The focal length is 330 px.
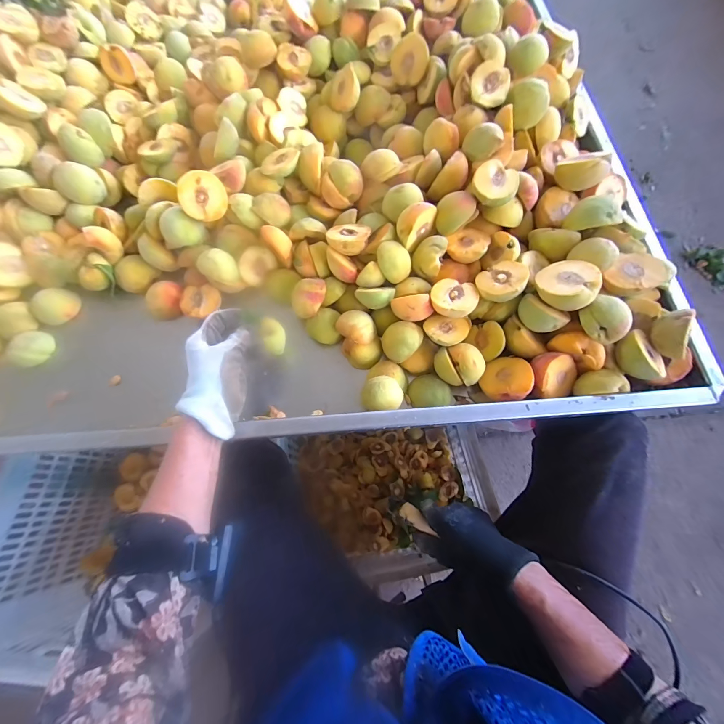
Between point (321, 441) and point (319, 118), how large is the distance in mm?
635

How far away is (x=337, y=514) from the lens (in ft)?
2.087

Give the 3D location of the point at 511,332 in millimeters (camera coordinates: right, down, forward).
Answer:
(204, -39, 443)

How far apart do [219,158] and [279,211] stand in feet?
0.534

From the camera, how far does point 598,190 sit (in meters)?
0.477

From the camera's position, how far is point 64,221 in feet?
1.803

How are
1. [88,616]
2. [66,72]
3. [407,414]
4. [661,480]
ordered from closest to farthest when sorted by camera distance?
[88,616] < [407,414] < [66,72] < [661,480]

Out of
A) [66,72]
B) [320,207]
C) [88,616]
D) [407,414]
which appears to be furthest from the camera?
[66,72]

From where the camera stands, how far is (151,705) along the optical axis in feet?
0.707

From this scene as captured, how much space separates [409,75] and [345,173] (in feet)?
0.848

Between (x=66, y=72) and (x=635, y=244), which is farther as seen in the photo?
(x=66, y=72)

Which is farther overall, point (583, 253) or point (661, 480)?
point (661, 480)

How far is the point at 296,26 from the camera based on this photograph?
57.8 centimetres

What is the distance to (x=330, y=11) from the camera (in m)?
0.588

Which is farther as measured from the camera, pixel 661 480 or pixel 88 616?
pixel 661 480

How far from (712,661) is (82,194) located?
145.9 centimetres

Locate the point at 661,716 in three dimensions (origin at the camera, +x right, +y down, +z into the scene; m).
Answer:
(0.248, 0.294, 0.270)

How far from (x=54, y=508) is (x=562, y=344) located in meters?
0.941

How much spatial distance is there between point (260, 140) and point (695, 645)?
1.277m

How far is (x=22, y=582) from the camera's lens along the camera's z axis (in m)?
0.596

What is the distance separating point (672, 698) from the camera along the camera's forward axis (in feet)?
0.920

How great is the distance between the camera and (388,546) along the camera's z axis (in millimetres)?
600

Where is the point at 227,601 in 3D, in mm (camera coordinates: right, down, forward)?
(-188, 338, 461)
